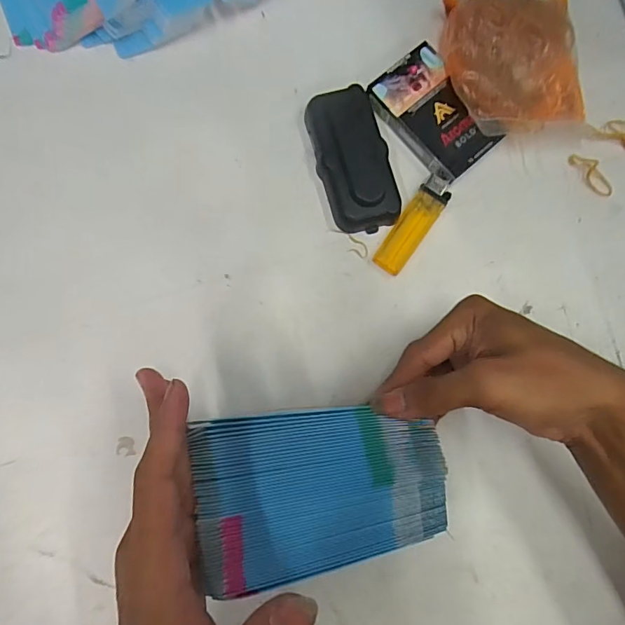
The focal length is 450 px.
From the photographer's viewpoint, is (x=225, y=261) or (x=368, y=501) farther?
(x=225, y=261)

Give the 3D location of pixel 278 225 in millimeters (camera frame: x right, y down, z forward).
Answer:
(-26, -65, 338)

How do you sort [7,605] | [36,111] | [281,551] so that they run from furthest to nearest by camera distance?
1. [36,111]
2. [7,605]
3. [281,551]

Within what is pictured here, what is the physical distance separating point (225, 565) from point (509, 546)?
20.2 centimetres

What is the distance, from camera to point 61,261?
326mm

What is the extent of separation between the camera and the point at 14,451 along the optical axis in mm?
309

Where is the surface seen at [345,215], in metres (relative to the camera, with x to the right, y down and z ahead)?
(0.024, -0.072, 0.330)

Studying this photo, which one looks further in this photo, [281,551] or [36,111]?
[36,111]

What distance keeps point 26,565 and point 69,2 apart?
38.8 cm

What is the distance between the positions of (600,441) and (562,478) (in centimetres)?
10.3

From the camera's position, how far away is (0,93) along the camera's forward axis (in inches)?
12.91

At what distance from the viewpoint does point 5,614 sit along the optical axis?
0.964ft

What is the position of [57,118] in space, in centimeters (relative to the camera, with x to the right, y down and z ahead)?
(-18.7, -14.2, 32.8)

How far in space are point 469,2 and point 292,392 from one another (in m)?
0.322

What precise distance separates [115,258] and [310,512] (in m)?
0.222

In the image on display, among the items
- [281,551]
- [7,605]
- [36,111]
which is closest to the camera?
[281,551]

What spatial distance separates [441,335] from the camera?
268mm

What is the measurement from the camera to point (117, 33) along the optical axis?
33.5 centimetres

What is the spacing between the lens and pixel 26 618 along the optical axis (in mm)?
294

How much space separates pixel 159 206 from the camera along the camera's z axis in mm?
330

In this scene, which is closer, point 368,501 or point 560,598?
point 368,501

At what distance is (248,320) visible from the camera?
1.076 feet

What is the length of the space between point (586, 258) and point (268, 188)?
253mm
